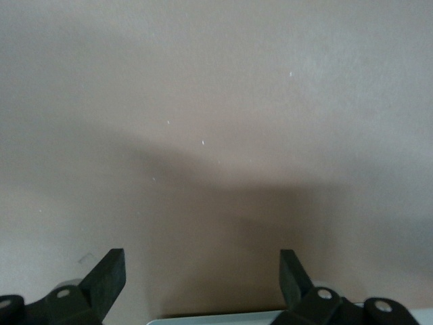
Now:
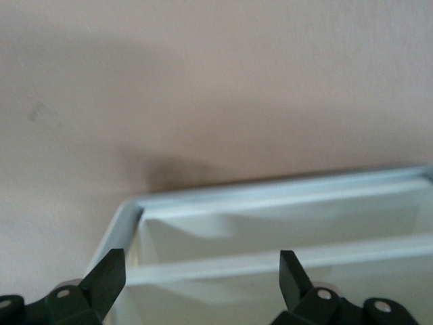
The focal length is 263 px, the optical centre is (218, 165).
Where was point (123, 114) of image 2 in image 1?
[153, 265]
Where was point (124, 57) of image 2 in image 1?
[162, 232]
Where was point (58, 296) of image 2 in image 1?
on the gripper
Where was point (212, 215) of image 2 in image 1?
out of view
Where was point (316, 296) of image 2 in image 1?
on the gripper
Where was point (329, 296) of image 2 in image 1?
on the gripper
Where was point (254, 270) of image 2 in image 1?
out of view
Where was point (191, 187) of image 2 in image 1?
[196, 313]
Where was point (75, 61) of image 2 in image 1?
[124, 232]
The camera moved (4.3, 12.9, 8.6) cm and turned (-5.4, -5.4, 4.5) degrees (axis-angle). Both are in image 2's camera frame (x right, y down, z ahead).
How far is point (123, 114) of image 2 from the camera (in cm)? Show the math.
Same point in image 1: (153, 265)
Lens distortion: small
Without the rotation = (153, 265) rotated by (5.4, 5.4, -4.5) degrees = (187, 240)
Shift in y = 240 - 114 = 126 px
Pixels from centre = 240 - 165 = 75 px
Depth = (focal length × move down - pixels from centre × move ahead) / shift = (263 × 12.9 - 75 × 8.6) / 126 = (3392.7 - 645) / 126 = 2747.7 / 126 = 21.8 cm
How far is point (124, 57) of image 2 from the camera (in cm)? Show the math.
Same point in image 1: (162, 232)
Lens distortion: small
Without the rotation = (162, 232) rotated by (5.4, 5.4, -4.5) degrees = (193, 208)
Shift in y = 208 - 57 = 151 px
Pixels from centre = 208 - 165 = 43 px
Depth = (focal length × move down - pixels from centre × move ahead) / shift = (263 × 12.9 - 43 × 8.6) / 151 = (3392.7 - 369.8) / 151 = 3022.9 / 151 = 20.0 cm
